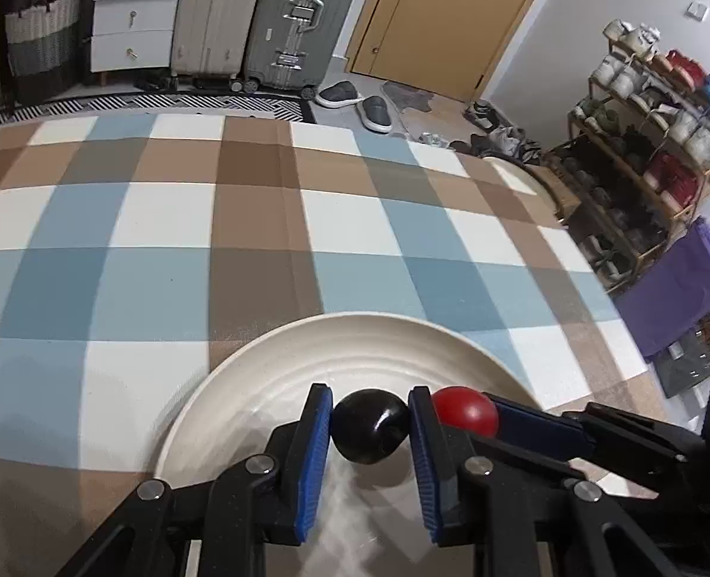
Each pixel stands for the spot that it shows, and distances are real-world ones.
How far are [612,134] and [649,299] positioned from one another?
0.70 meters

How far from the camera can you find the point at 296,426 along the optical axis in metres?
0.10

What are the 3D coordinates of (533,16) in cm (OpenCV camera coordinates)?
(111.2, -176.0, 162.8)

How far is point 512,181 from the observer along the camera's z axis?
422 millimetres

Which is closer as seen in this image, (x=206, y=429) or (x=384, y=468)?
(x=206, y=429)

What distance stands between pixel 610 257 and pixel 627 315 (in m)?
0.25

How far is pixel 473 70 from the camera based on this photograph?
197.9 centimetres

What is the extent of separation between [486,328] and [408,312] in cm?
5.9

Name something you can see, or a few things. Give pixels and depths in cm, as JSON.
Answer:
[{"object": "shoe rack", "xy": [661, 143], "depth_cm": 94.5}, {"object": "red fruit", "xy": [467, 411], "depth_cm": 13.3}, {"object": "cream plate", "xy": [239, 368], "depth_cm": 14.1}]

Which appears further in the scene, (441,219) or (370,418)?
(441,219)

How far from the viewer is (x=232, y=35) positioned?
1.10 meters

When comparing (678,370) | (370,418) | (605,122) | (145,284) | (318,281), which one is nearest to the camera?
(370,418)

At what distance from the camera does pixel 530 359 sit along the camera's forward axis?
0.768ft

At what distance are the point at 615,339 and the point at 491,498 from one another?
12.53 inches

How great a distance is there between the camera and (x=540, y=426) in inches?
5.12

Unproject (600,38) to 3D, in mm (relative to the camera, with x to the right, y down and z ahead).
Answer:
(1294, -1371, 1272)

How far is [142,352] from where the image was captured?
0.508ft

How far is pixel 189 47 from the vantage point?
1.08 m
